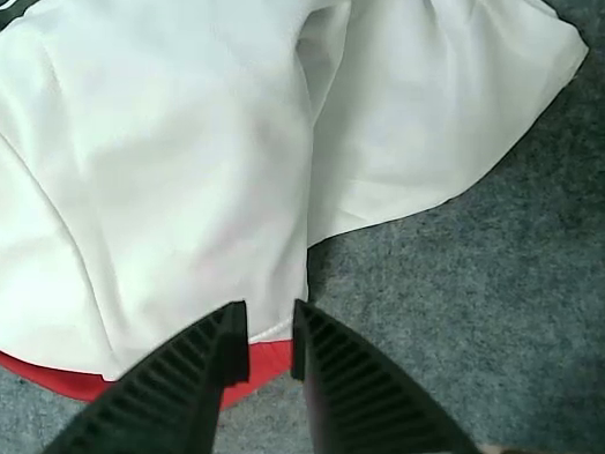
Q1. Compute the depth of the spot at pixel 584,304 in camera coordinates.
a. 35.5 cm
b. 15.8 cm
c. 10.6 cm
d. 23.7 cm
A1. d

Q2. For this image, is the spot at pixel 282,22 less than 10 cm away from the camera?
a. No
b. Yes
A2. a

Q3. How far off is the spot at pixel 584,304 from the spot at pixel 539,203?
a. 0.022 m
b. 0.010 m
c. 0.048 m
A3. c

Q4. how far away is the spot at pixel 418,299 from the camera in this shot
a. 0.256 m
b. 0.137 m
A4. a

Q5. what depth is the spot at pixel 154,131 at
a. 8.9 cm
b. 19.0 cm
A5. b

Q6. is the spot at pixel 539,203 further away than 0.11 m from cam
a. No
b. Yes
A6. b

